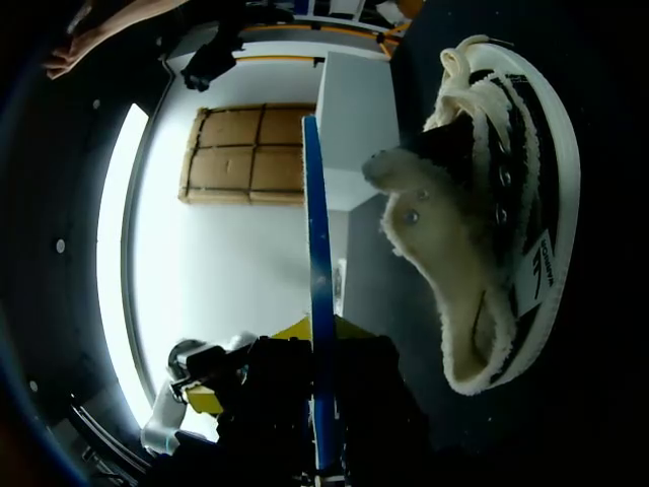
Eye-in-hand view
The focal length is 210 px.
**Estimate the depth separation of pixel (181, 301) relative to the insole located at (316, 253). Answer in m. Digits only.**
1.32

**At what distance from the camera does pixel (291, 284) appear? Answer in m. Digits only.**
1.49

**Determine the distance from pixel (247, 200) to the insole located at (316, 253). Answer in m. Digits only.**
1.46

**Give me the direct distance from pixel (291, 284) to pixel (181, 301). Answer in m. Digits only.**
0.94

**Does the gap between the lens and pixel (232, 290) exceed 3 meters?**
No.

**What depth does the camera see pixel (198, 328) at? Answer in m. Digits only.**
1.41

